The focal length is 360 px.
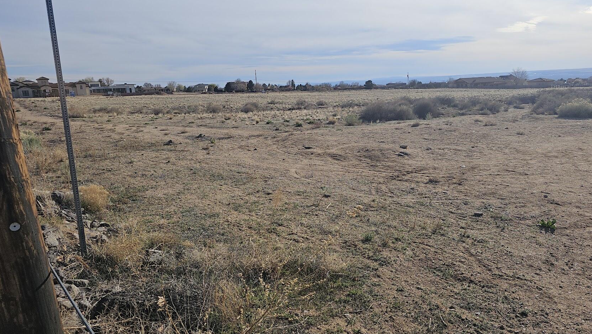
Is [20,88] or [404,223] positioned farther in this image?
[20,88]

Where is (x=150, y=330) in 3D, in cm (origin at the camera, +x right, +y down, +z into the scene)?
(-134, 151, 332)

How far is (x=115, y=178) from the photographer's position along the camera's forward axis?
9.43m

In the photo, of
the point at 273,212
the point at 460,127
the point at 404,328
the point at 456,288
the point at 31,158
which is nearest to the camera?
the point at 404,328

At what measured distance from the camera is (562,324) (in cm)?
374

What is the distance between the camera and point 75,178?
4806mm

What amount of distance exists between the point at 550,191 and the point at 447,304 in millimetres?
5814

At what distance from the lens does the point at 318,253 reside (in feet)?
16.1

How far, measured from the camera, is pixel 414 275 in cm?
471

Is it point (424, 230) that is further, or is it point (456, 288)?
point (424, 230)

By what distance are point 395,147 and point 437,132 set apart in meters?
4.72

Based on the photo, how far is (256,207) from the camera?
7.32 meters

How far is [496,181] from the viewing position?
9.07 metres

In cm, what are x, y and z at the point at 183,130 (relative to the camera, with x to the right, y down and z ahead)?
(-592, -192, 1901)

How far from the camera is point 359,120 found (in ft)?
74.8

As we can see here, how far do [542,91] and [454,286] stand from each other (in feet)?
143

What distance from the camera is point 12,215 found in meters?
2.01

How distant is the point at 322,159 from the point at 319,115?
646 inches

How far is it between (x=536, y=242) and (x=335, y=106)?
34111 mm

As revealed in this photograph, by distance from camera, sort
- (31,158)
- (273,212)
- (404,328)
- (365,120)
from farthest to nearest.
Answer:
1. (365,120)
2. (31,158)
3. (273,212)
4. (404,328)

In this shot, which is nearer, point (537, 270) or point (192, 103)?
point (537, 270)

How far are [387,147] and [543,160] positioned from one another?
4878mm

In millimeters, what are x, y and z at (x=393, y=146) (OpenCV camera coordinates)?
(3733, -785, 13886)
